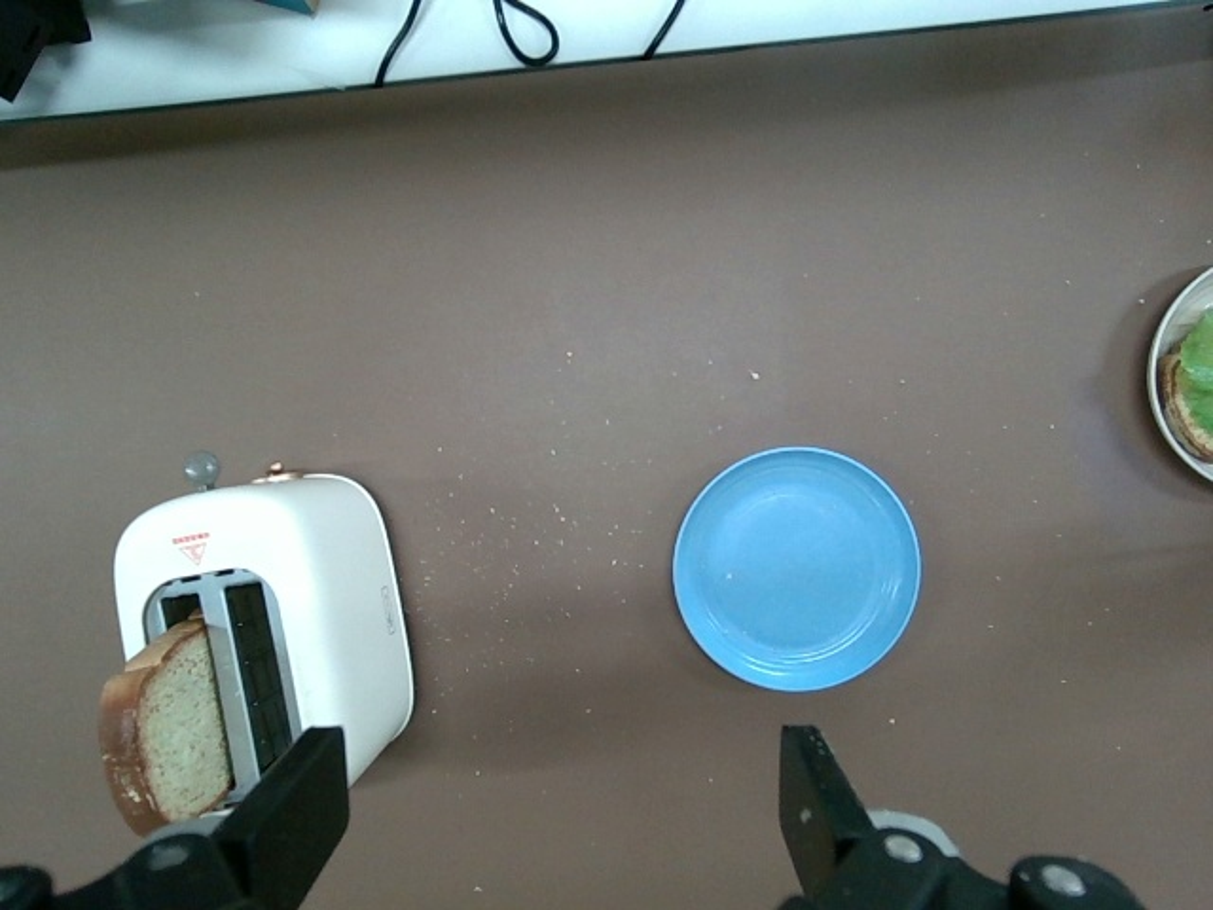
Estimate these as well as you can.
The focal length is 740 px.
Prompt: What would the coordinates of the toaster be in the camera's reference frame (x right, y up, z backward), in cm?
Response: (-20.9, -6.0, -45.9)

